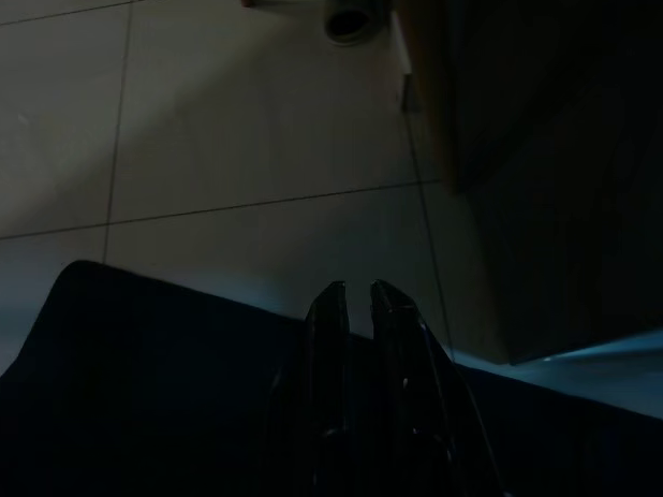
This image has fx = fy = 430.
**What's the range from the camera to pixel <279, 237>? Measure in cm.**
78.2cm.

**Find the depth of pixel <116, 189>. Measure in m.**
0.830m.

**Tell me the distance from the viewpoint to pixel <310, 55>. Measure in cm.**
89.8cm.

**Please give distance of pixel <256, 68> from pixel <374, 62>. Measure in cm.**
24.4cm.

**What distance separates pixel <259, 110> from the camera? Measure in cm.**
86.3cm.

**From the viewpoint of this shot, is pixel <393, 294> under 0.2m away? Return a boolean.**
True

